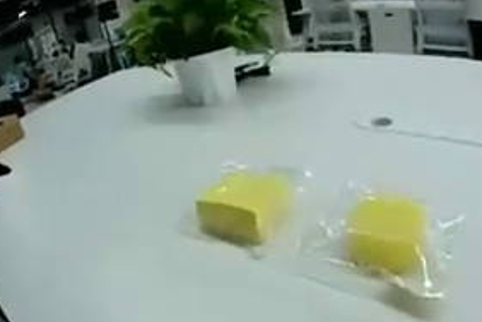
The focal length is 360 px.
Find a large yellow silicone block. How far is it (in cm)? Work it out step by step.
Location: (248, 204)
Opposite edges: (197, 208), (289, 208)
Span in the image = 289 − 197 = 92 px
True span ≈ 10.5 cm
Distance from the camera = focal length × true span ÷ span in the image = 360 × 10.5 ÷ 92 = 41.1 cm
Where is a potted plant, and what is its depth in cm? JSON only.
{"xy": [188, 29], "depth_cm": 74.3}
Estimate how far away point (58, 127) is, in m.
1.135
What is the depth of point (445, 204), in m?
0.360
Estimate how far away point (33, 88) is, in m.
5.506
